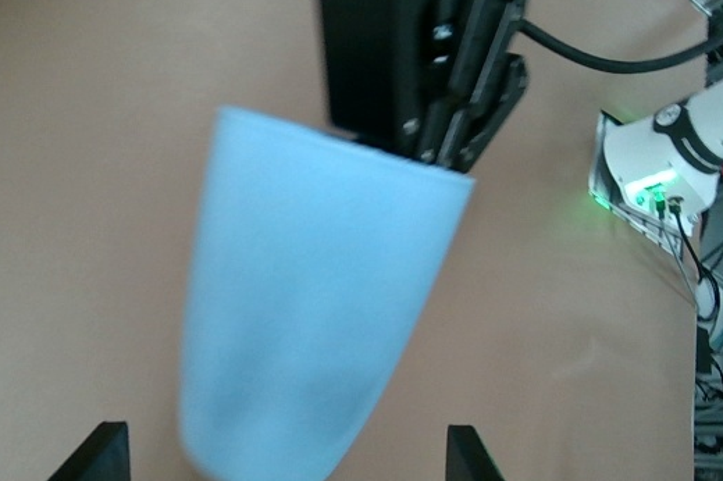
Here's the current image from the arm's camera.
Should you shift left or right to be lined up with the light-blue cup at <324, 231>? right
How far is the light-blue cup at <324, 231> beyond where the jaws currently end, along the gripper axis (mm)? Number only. 43
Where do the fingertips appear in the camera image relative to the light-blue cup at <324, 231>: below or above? below
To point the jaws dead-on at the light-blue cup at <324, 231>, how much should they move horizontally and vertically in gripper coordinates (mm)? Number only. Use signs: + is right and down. 10, -59
